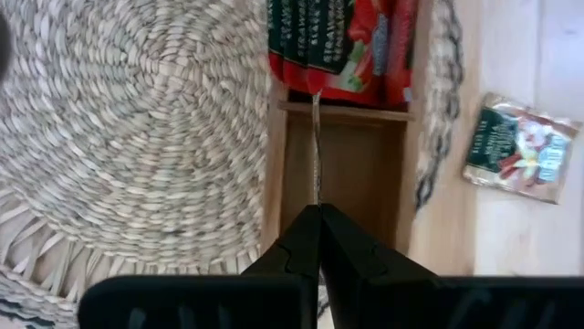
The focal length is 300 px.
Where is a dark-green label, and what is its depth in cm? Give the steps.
Location: (494, 146)
Edge pixels: (486, 169), (504, 113)
Apparent size = √((504 − 486)² + (169 − 113)²) = 59 px
Actual size ≈ 4.2 cm
Depth = focal length × actual size / apparent size = 300 × 4.2 / 59 = 21.4 cm
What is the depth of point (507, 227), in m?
0.219
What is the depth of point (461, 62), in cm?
20.4
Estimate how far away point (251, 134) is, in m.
0.192
